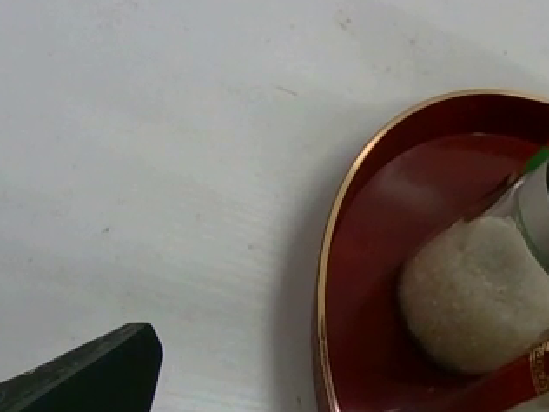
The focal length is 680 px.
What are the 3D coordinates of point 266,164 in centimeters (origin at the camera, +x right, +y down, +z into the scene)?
(-0.2, -1.8, 29.9)

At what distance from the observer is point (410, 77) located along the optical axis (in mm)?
367

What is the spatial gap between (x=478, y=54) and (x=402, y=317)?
20.0 centimetres

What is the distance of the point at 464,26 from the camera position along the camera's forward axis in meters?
0.414

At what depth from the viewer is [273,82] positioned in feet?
1.068

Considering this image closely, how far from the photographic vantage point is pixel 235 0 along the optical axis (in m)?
0.344

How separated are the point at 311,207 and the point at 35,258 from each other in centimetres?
11.2

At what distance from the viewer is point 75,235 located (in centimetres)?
25.0

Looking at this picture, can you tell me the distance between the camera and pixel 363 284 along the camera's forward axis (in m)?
0.281

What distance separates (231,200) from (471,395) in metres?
0.129

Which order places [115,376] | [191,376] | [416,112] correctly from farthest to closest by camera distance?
[416,112] > [191,376] > [115,376]

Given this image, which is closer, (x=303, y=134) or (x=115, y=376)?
(x=115, y=376)

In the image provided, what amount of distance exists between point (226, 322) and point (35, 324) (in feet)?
0.210

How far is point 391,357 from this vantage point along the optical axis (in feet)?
0.879

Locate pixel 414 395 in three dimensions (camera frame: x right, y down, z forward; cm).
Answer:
(5.6, 7.6, 26.2)

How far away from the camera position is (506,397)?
0.911ft

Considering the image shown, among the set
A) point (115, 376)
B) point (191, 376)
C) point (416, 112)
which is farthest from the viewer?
point (416, 112)

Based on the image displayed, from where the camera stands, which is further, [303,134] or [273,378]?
[303,134]

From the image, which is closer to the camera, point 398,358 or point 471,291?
point 471,291

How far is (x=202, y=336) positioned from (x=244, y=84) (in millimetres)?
125

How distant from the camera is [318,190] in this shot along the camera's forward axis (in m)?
0.302

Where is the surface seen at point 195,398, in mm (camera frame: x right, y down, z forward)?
(-27, 66, 233)

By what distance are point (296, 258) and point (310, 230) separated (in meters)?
0.016
